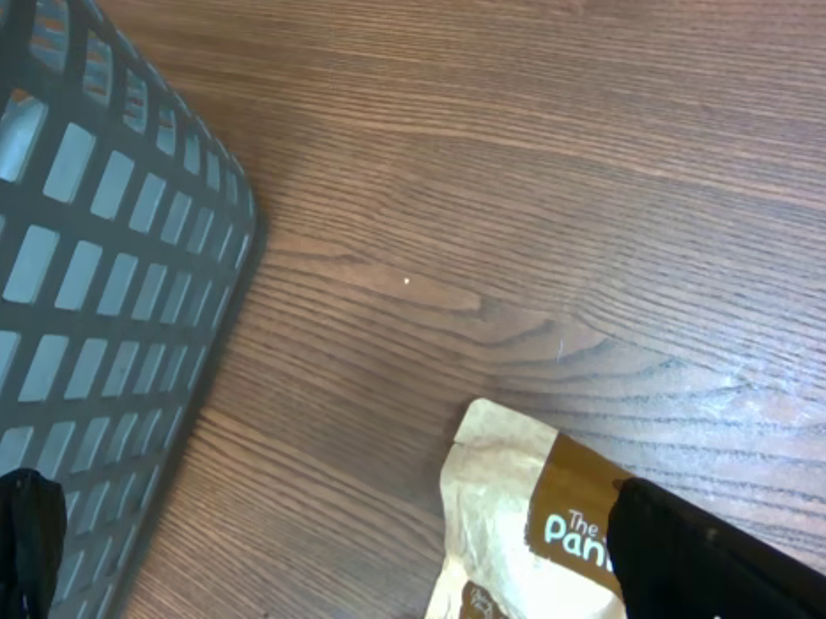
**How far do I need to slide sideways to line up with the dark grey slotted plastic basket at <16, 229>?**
Close to 9.6 cm to the left.

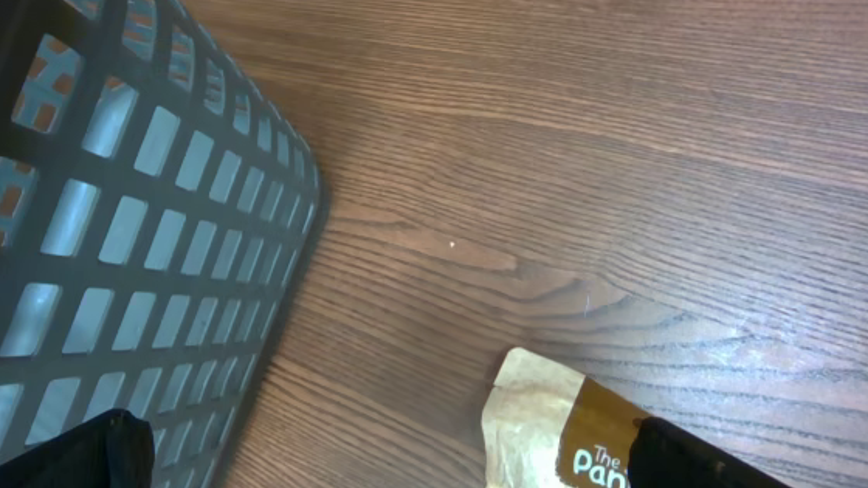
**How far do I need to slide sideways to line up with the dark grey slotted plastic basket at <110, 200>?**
Close to 9.6 cm to the left.

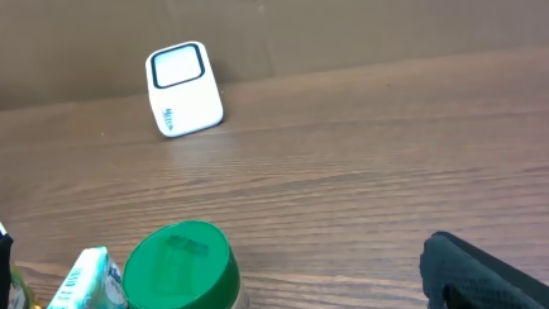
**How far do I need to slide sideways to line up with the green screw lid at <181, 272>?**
Close to 2.6 cm to the left.

